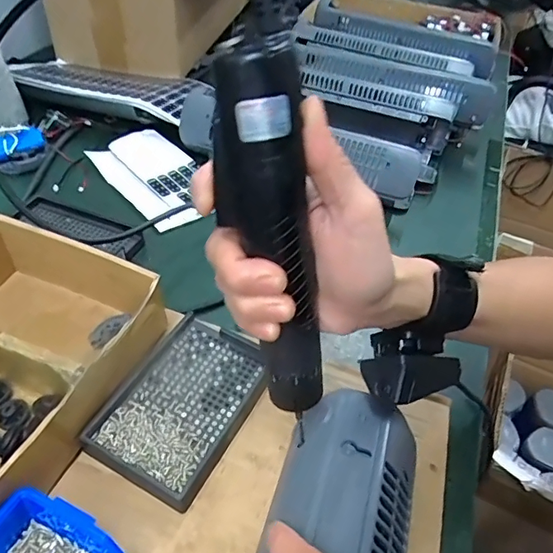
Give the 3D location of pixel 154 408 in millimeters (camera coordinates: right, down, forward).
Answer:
(-92, 100, 375)

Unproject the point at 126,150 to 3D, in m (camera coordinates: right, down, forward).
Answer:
(-0.192, -0.161, 0.631)

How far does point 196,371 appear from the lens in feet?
1.313

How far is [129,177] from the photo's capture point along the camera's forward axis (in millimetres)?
606

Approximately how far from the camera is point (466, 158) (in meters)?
0.702

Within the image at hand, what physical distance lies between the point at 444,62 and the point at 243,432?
2.165ft

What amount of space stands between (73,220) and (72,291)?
11.0 cm

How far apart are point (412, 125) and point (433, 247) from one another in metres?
0.169

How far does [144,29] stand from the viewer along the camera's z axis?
2.486ft

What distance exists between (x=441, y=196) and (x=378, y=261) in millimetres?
457

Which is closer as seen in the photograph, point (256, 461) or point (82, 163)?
point (256, 461)

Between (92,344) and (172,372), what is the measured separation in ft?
0.237

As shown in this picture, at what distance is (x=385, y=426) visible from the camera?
0.310 m

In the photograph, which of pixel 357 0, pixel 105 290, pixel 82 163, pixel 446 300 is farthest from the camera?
pixel 357 0

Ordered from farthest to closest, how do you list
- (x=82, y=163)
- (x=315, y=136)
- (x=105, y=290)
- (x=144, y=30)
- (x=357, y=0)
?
(x=357, y=0) > (x=144, y=30) > (x=82, y=163) > (x=105, y=290) > (x=315, y=136)

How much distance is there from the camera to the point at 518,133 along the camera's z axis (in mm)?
1322

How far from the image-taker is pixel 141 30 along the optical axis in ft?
2.487

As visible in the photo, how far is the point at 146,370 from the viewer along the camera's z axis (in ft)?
1.301

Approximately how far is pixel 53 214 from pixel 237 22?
66.7 centimetres

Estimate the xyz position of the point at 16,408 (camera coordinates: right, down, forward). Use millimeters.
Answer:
(-193, 98, 366)

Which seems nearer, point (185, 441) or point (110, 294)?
point (185, 441)

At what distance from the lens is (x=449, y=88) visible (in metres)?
0.697

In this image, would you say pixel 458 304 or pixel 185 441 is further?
pixel 185 441
